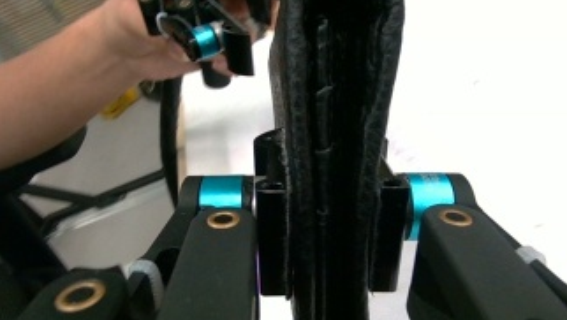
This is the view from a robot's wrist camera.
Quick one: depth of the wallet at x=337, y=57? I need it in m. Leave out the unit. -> 0.082
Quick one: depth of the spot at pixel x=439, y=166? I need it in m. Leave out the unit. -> 0.253
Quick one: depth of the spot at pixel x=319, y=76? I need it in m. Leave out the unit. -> 0.081
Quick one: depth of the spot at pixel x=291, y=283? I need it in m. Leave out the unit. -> 0.093
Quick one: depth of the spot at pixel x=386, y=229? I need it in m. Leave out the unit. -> 0.090
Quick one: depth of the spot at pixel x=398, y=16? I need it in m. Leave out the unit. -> 0.077
